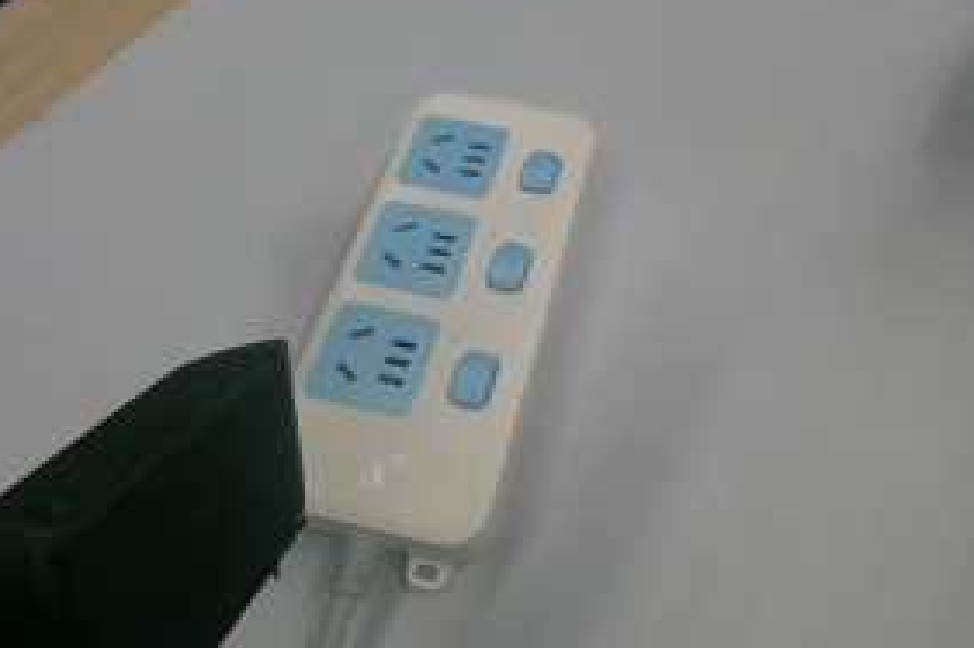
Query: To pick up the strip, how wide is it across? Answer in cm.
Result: Around 7.1 centimeters
